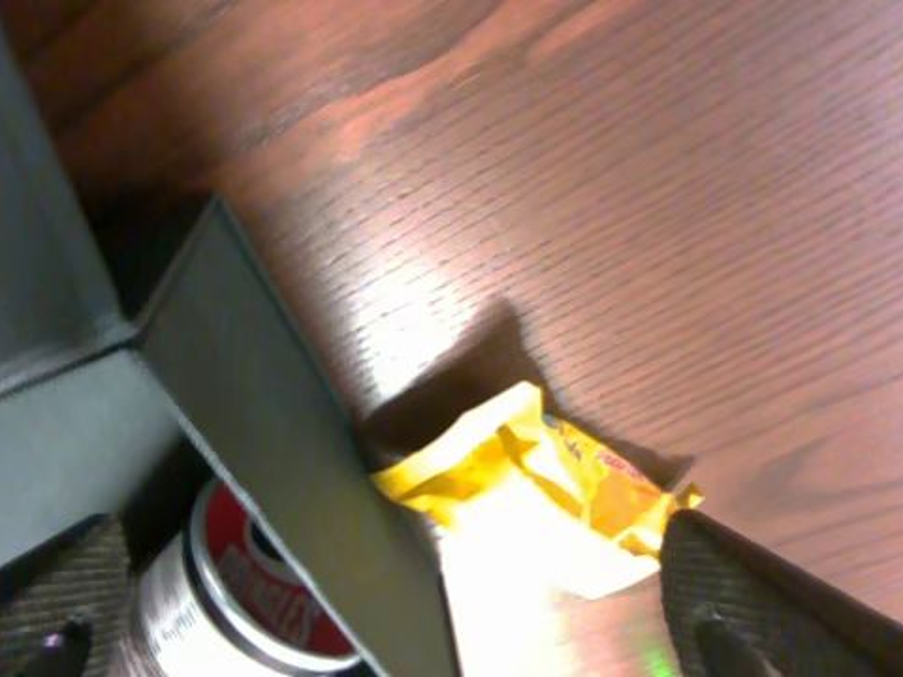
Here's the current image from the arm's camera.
Q: To place a cup beside the can at (232, 619) on the side away from the yellow snack packet at (512, 461), should it go right or left of the can at (232, 619) in the image?
A: Left.
Q: If a person has spotted the can at (232, 619), is looking leftward in the picture the right advice for finding the yellow snack packet at (512, 461)?
A: No.
Q: If someone viewed this photo upside down, would the can at (232, 619) look higher than the yellow snack packet at (512, 461) to them?
A: Yes.
